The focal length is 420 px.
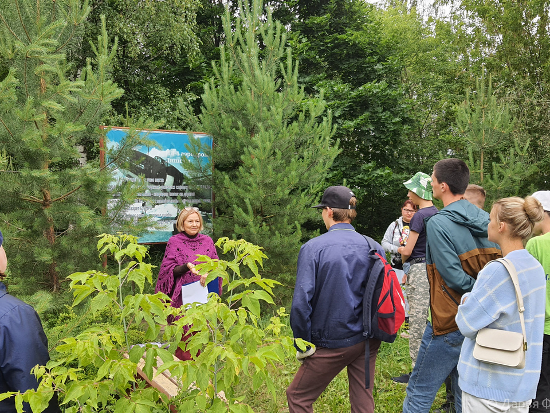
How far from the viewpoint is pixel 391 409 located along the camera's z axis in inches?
152

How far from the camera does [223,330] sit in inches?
90.6

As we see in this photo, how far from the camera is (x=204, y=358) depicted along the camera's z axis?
1695mm

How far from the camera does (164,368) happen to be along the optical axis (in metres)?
1.72

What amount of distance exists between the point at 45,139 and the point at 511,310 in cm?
409

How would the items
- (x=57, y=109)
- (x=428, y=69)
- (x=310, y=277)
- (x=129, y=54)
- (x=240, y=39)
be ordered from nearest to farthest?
(x=310, y=277), (x=57, y=109), (x=240, y=39), (x=129, y=54), (x=428, y=69)

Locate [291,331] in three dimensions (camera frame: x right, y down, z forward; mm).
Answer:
(213, 1627, 5451)

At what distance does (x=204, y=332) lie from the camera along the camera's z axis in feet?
5.86

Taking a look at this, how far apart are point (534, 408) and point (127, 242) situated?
429 cm

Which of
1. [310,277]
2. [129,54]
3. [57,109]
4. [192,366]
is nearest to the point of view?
[192,366]

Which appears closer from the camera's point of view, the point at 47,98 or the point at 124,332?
the point at 124,332

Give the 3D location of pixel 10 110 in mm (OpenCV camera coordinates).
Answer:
(-2394, -867, 3818)

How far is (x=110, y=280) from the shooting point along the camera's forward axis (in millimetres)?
1826

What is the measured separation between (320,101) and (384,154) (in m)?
6.16

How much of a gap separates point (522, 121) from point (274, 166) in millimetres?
7448

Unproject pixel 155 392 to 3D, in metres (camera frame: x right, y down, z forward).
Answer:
(-0.53, 0.82, 1.86)

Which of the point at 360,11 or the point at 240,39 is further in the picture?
the point at 360,11

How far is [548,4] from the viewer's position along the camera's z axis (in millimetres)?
12938

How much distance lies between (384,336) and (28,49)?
3.78 metres

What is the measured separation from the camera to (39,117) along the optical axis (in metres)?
3.76

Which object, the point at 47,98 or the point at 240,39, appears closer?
the point at 47,98

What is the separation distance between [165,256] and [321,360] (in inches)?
93.7

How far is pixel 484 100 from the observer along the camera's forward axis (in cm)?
706
